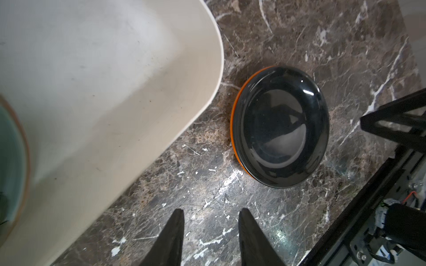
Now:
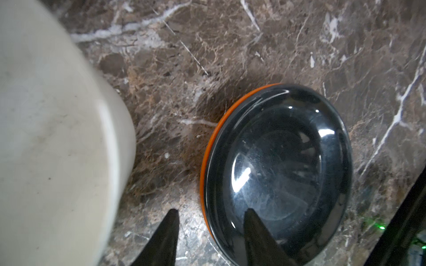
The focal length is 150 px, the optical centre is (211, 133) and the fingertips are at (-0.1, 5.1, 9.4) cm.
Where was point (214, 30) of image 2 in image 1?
[244, 30]
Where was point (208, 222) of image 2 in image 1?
[235, 145]
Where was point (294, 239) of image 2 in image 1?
[286, 171]
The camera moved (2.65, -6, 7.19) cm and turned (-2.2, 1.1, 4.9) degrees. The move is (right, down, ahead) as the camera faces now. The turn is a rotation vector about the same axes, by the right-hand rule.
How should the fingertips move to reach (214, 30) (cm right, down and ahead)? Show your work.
In image 1: (244, 30)
Lens distortion: small
With the camera's turn undone = (244, 30) rotated by (2.2, -1.1, -4.9) degrees = (233, 19)
Shift in x = 233 − 214 = 19 px
Pixels from centre = 233 − 211 = 22 px
Depth = (focal length × move right − pixels from centre × move ahead) ÷ shift = (150 × 2.65 − 22 × 7.19) ÷ 19 = (397.5 − 158.18) ÷ 19 = 239.32 ÷ 19 = 12.6 cm
Right of the camera ≈ 0.3 cm
Down from the camera ≈ -8.1 cm
From the fingertips = (right, down, depth) − fingertips = (0.3, -8.1, 12.6) − (-0.1, 5.1, 9.4) = (0.4, -13.2, 3.2) cm
Between the fingers? no
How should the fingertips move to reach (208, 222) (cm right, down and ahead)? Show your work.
In image 1: (235, 145)
Lens distortion: small
With the camera's turn undone = (235, 145) rotated by (2.2, -1.1, -4.9) degrees = (233, 137)
Shift in y = 137 − 222 = -85 px
Pixels from centre = 137 − 133 = 4 px
Depth = (focal length × move down − pixels from centre × move ahead) ÷ shift = (150 × (-6) − 4 × 7.19) ÷ (-85) = (-900 − 28.76) ÷ (-85) = -928.76 ÷ (-85) = 10.9 cm
Right of the camera ≈ -0.2 cm
Down from the camera ≈ 6.1 cm
From the fingertips = (right, down, depth) − fingertips = (-0.2, 6.1, 10.9) − (-0.1, 5.1, 9.4) = (-0.1, 1.0, 1.5) cm
Between the fingers? maybe
